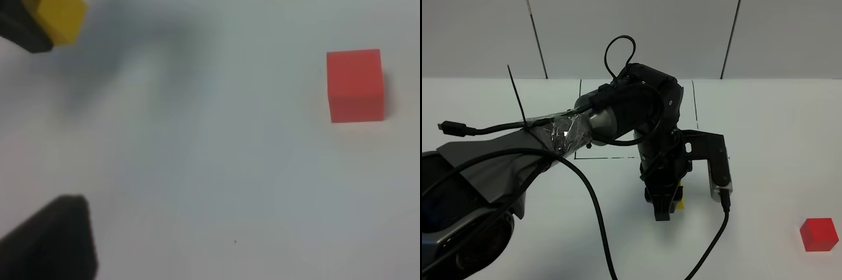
(1) How far from the camera would you say the cube at (56, 10) is? Measure in inches. Answer in a sentence.
Solution: The picture puts the cube at (56, 10) at a depth of 13 inches.
(2) How far across, left or right, is the cube at (56, 10) from the jaws? Measure in inches. Answer in a sentence.
Solution: The lateral move that lines the hand up with the cube at (56, 10) is 5 inches to the left.
